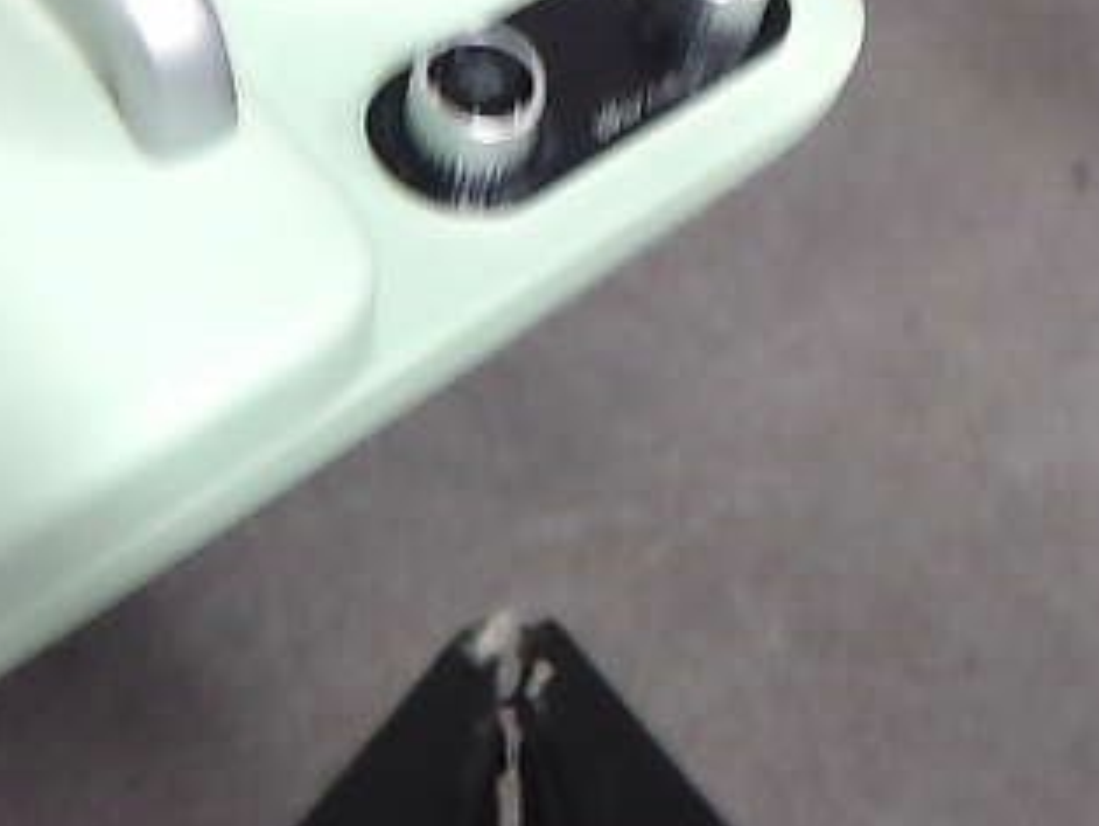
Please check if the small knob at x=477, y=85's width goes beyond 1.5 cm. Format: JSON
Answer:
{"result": true}
